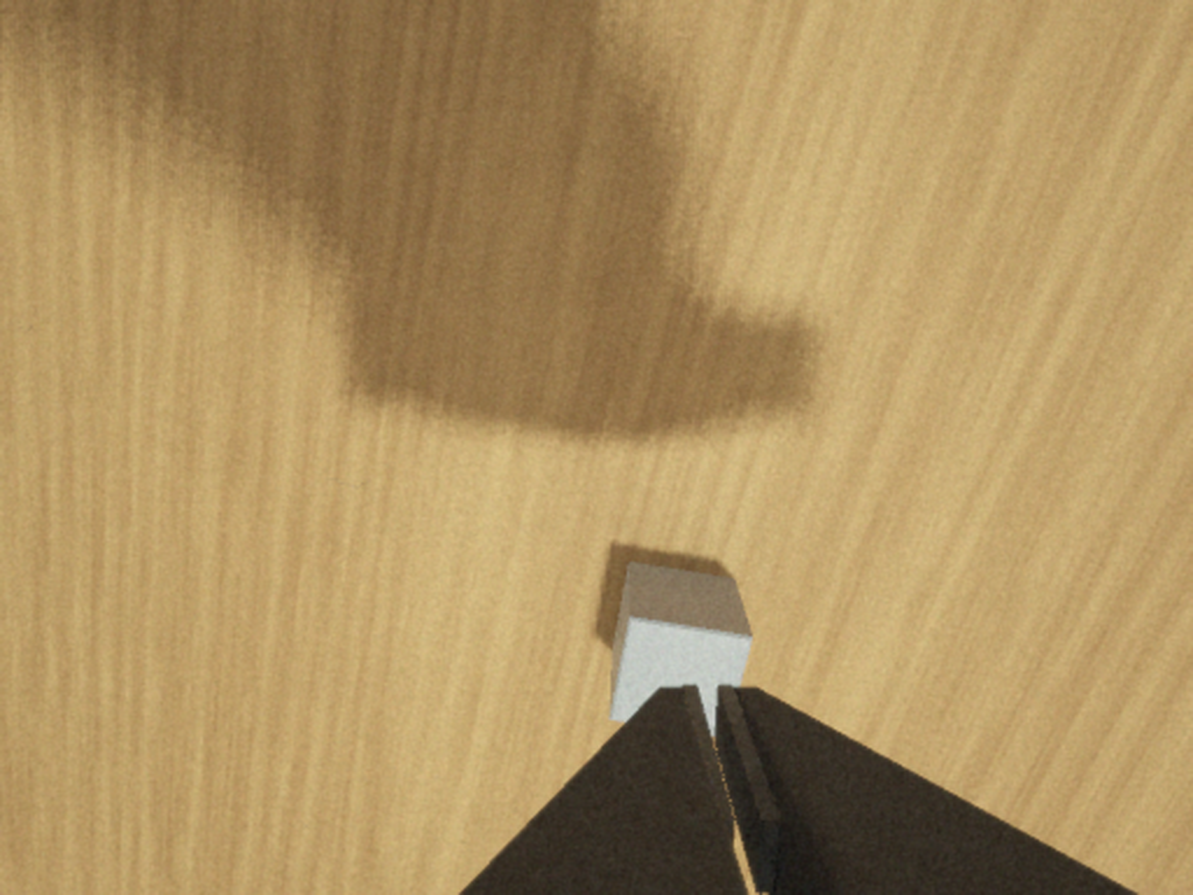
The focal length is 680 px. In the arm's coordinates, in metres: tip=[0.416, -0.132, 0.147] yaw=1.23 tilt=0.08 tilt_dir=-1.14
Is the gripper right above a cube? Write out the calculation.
Cube: at (676, 637)
Spot straight below the gripper: (669, 491)
Gap right in the picture ≈ 0.000 m
Gap up in the picture ≈ -0.022 m
Picture right, in the arm's axes = (cos(yaw), sin(yaw)) = (cos(1.23), sin(1.23)) = (0.334, 0.942)
Picture up, in the arm's axes = (-sin(yaw), cos(yaw)) = (-0.942, 0.334)
Move = gap right * picture right + gap up * picture up = 0.000 * (0.334, 0.942) + (-0.022) * (-0.942, 0.334) = (0.021, -0.007) m
Goal = tip + move = (0.416, -0.132) + (0.021, -0.007) = (0.437, -0.139) m
Distance to move = sqrt(0.021^2 + (-0.007)^2) = 0.022 m
Lined up (within 0.02 m)? 0.022 >= 0.02, so no
